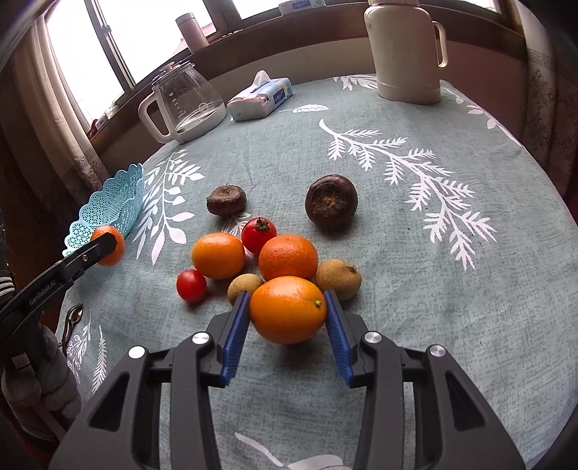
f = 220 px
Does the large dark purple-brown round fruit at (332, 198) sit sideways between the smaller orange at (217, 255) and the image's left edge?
No
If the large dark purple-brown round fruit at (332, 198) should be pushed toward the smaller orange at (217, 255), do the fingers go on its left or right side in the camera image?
Right
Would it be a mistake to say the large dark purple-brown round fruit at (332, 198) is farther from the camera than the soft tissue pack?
Yes
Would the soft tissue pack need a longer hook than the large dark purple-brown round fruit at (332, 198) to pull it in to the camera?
Yes
